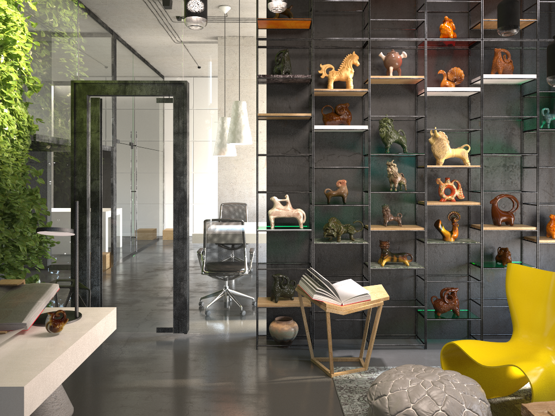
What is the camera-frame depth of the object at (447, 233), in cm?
435.4
